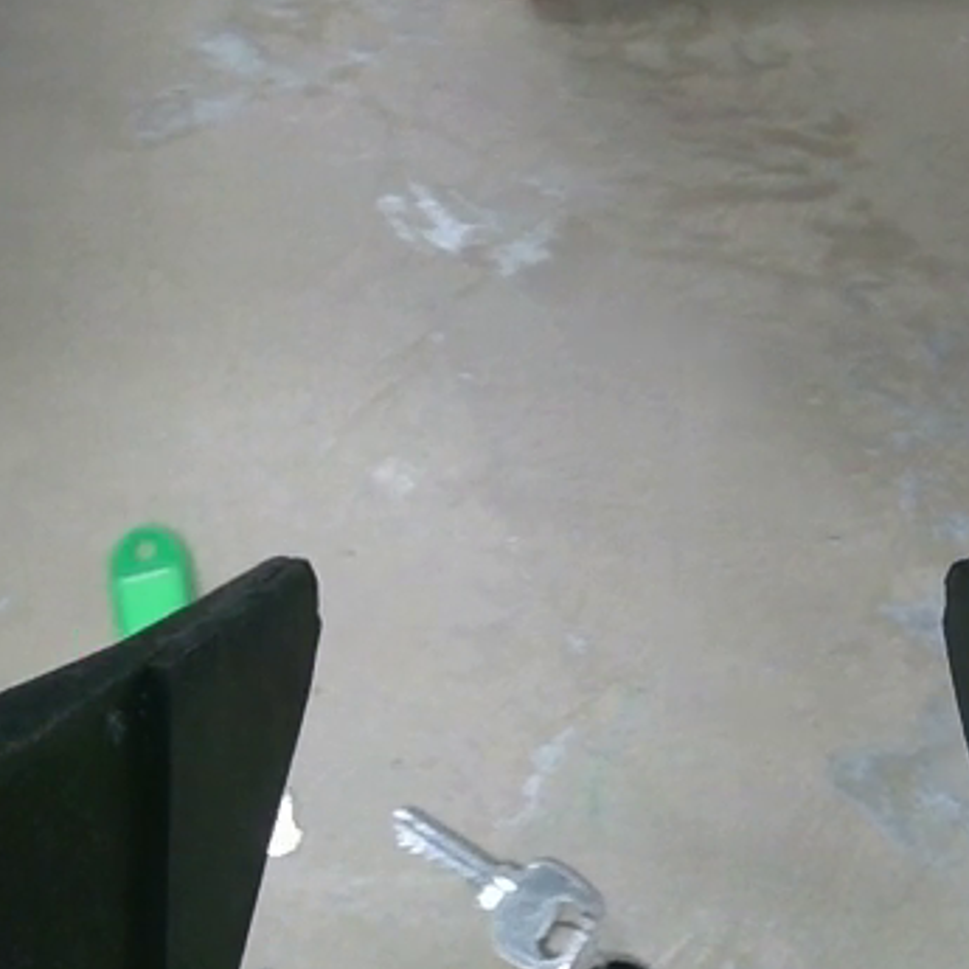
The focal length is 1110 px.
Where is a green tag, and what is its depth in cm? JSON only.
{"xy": [153, 563], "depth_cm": 27.7}
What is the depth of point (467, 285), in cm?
26.8
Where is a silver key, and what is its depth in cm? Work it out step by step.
Location: (546, 911)
Endpoints: (394, 818), (590, 949)
Apparent span = √((590 − 394)² + (949 − 818)²) = 236 px
Physical span ≈ 5.6 cm
Distance = focal length × physical span ÷ apparent span = 1110 × 5.6 ÷ 236 = 26.3 cm
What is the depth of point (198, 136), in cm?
28.3
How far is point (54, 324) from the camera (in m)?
0.287
